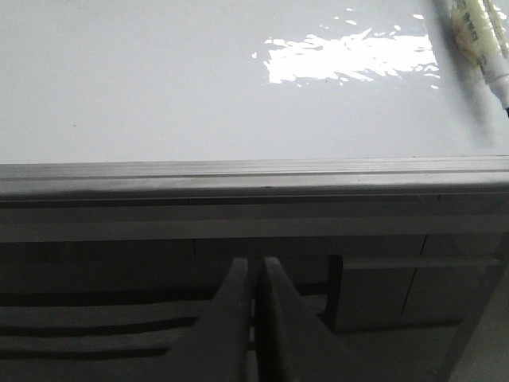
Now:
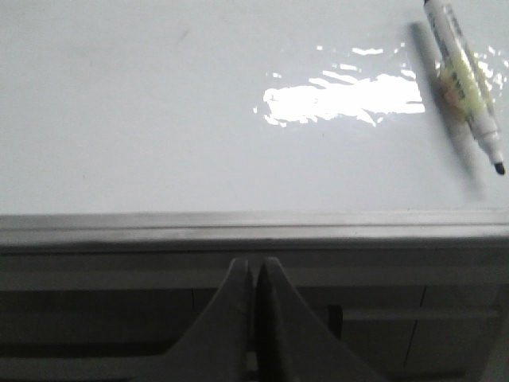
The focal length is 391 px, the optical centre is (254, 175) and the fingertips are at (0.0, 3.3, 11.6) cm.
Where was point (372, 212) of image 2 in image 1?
[376, 160]
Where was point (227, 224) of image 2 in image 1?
[225, 173]
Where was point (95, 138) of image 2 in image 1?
[84, 85]
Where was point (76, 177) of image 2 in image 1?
[67, 125]
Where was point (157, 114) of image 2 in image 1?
[150, 60]
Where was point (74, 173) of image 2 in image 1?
[64, 121]
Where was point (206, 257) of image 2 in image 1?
[204, 206]
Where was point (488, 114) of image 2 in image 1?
[502, 57]
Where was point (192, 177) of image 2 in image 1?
[188, 126]
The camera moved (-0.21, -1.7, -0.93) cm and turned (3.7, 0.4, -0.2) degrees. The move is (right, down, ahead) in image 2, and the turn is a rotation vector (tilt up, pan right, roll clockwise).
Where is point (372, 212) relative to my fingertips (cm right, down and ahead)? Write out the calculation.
In image 1: (376, 160)
Lens distortion: small
With the camera's turn undone = (376, 160) rotated by (-3.7, -0.4, 0.2) degrees = (373, 186)
Disparity in y = 186 - 212 = -26 px
Pixels from centre = 186 - 175 = 11 px
Depth = (focal length * move down - pixels from centre * move ahead) / disparity = (391 * (-1.7) - 11 * (-0.93)) / (-26) = (-664.7 - (-10.23)) / (-26) = -654.47 / (-26) = 25.2 cm
Right of the camera = (x - centre x) * depth / focal length = (372 - 254) * 25.2 / 391 = 7.6 cm
Down from the camera = (y - centre y) * depth / focal length = (212 - 175) * 25.2 / 391 = 2.4 cm
Offset = (right, down, depth) - fingertips = (7.6, 2.4, 25.2) - (0.0, 3.3, 11.6) = (7.6, -0.9, 13.6) cm
Between the fingers? no
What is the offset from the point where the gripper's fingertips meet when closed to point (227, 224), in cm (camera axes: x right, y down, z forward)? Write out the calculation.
In image 1: (225, 173)
Lens distortion: small
With the camera's turn undone = (225, 173) rotated by (-3.7, -0.4, 0.2) degrees = (222, 198)
Disparity in y = 198 - 224 = -26 px
Pixels from centre = 198 - 175 = 23 px
Depth = (focal length * move down - pixels from centre * move ahead) / disparity = (391 * (-1.7) - 23 * (-0.93)) / (-26) = (-664.7 - (-21.39)) / (-26) = -643.31 / (-26) = 24.7 cm
Right of the camera = (x - centre x) * depth / focal length = (227 - 254) * 24.7 / 391 = -1.7 cm
Down from the camera = (y - centre y) * depth / focal length = (224 - 175) * 24.7 / 391 = 3.1 cm
Offset = (right, down, depth) - fingertips = (-1.7, 3.1, 24.7) - (0.0, 3.3, 11.6) = (-1.7, -0.2, 13.1) cm
Between the fingers? no
